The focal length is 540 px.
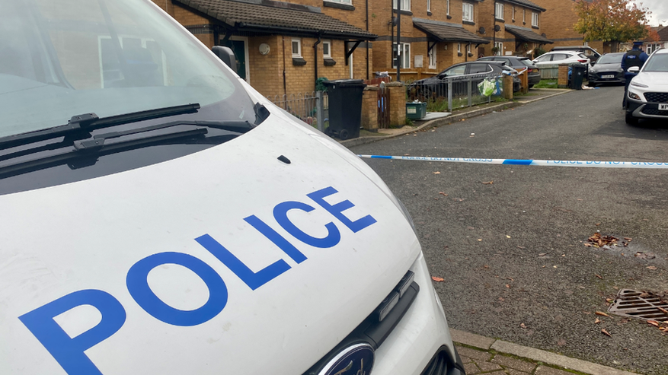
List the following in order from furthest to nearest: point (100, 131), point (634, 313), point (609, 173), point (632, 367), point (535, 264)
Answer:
point (609, 173), point (535, 264), point (634, 313), point (632, 367), point (100, 131)

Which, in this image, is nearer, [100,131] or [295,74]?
[100,131]

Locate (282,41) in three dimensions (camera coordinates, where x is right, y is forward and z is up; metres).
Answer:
(-1.70, 17.96, 4.82)

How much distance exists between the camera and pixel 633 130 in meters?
11.8

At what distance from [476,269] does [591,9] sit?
5069 cm

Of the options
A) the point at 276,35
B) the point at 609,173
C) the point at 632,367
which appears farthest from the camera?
the point at 276,35

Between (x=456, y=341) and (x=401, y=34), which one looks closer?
(x=456, y=341)

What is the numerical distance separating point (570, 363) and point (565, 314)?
2.23ft

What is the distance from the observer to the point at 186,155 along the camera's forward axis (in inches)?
66.5

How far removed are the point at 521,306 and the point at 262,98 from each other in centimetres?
245

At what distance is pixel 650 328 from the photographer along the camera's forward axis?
3.46m

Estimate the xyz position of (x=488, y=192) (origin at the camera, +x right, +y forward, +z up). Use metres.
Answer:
(1.96, 6.86, -0.07)

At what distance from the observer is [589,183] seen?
719 centimetres

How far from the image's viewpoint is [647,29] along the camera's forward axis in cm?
5648

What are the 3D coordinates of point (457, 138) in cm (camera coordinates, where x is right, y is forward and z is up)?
(269, 1184, 106)

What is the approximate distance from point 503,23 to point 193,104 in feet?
145

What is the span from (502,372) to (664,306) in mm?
1545

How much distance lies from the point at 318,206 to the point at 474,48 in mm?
38279

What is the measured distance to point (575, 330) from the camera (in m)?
3.48

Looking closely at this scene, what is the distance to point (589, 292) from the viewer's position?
401 centimetres

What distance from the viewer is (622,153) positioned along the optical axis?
9.27 m

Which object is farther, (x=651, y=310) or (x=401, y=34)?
(x=401, y=34)

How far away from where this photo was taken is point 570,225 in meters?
5.51
